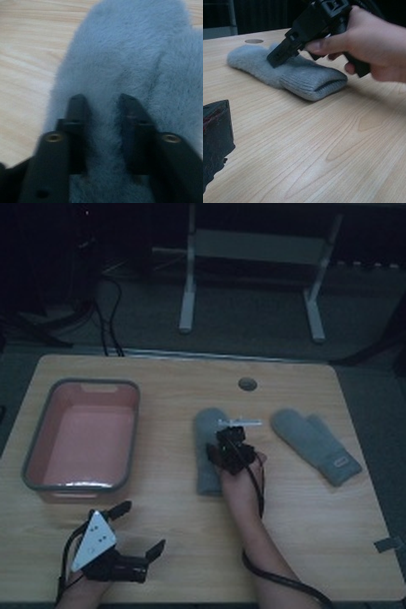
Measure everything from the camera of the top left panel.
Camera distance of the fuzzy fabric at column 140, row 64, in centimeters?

approx. 12.7 centimeters

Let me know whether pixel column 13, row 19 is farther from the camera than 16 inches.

no

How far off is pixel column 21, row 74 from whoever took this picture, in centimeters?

approx. 15.1 centimeters

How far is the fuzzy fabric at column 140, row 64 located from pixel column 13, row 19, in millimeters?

approx. 145 millimeters

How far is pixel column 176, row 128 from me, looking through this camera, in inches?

approx. 3.9 inches

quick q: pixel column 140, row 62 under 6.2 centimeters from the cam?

no

